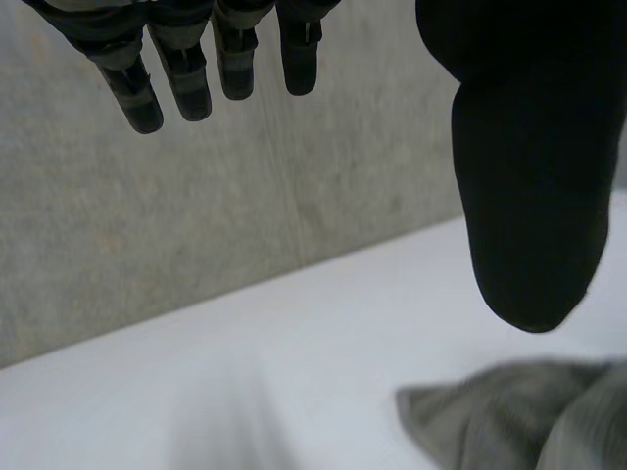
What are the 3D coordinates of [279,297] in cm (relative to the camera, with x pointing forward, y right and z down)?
(63.3, -5.7, 9.7)

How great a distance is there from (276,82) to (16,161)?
0.407 metres

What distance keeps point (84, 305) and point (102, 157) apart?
0.790 feet

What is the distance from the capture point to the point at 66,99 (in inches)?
21.73

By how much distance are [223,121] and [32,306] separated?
41.9cm

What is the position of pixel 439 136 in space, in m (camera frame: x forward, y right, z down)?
(0.775, 0.252, -0.206)

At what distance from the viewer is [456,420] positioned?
0.297 meters

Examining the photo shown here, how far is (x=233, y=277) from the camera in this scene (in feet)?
2.274

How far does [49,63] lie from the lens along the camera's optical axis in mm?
537

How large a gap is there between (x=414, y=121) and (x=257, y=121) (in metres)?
0.310

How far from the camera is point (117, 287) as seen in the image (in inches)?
24.84

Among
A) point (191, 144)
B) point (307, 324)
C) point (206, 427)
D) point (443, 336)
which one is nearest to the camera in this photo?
point (206, 427)

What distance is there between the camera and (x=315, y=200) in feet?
2.346

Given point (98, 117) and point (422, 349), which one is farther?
point (98, 117)

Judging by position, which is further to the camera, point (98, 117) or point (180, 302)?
point (180, 302)

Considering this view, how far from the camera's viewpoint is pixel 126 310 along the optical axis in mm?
644

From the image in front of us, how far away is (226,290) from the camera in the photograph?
27.31 inches

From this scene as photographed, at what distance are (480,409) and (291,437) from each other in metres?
0.163

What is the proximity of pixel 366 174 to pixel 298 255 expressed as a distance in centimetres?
20.2

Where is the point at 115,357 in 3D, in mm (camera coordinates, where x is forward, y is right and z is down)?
(551, -288, 173)

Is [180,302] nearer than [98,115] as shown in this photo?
No

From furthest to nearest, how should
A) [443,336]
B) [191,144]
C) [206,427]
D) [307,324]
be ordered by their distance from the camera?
[191,144] → [307,324] → [443,336] → [206,427]

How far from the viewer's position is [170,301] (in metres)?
0.664
